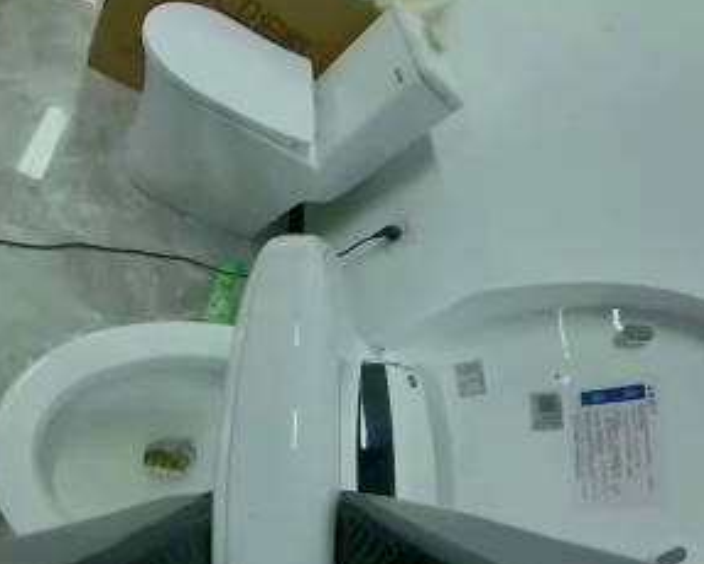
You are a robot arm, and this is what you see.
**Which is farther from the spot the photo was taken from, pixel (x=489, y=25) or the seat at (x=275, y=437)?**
pixel (x=489, y=25)

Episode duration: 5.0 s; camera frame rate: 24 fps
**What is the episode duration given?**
The episode duration is 5.0 s.

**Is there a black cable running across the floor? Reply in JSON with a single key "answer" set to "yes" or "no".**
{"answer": "yes"}

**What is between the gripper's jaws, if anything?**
a raised white toilet seat or lid

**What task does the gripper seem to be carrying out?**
It seems to be raising or lowering part of a toilet.

